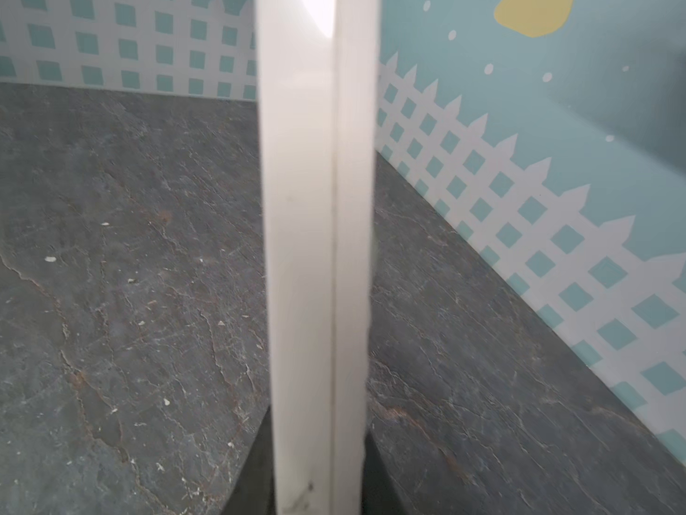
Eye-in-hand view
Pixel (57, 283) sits 256 mm from the camera.
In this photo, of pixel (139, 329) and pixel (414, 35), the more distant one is pixel (414, 35).
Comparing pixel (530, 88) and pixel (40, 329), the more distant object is pixel (530, 88).
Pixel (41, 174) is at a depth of 321 mm.
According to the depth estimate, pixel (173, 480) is 208 mm from the camera.
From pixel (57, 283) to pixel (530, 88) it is 630 mm.
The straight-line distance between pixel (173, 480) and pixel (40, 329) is 154 mm.
